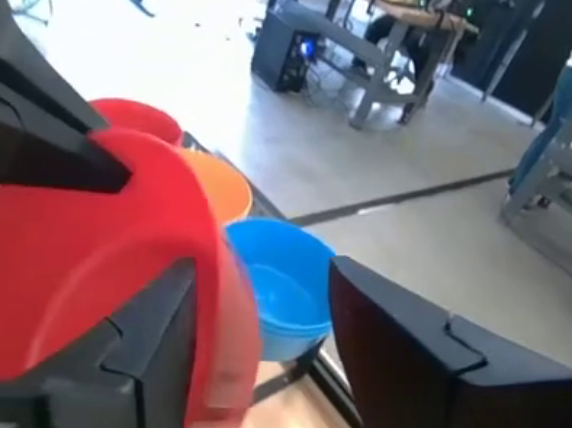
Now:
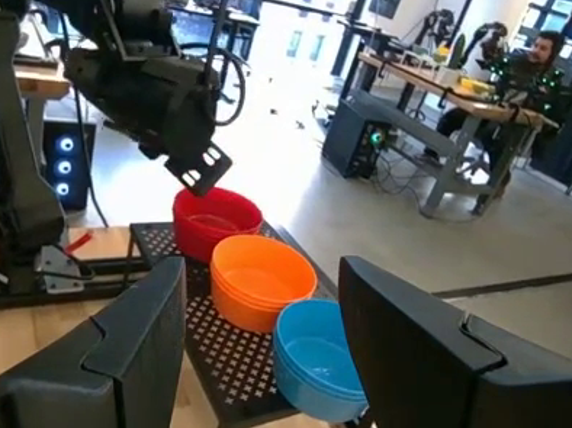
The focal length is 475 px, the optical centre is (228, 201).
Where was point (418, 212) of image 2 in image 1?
[348, 124]
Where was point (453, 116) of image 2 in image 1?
[381, 24]
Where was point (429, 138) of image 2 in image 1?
[357, 47]
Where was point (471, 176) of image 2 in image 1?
[397, 85]
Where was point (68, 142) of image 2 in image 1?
out of view
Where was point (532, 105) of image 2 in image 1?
[456, 10]
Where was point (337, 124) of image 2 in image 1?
[265, 36]
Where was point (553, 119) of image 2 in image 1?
[475, 24]
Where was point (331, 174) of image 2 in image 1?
[261, 89]
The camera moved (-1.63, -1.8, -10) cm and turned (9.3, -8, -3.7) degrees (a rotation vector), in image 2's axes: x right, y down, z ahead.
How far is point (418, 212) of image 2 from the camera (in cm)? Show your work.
Match in image 1: (348, 124)
Lens distortion: small
Corrected for the turn = (348, 124) rotated by (-9.3, 8, 3.7) degrees = (422, 210)
Parallax in x = 422 - 418 = 4 px, too small to triangulate
Depth ≈ 348.5 cm
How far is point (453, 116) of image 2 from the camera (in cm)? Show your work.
Match in image 1: (381, 24)
Lens distortion: small
Corrected for the turn = (381, 24) rotated by (-9.3, 8, 3.7) degrees = (458, 112)
Parallax in x = 458 - 453 = 5 px, too small to triangulate
Depth ≈ 355.4 cm
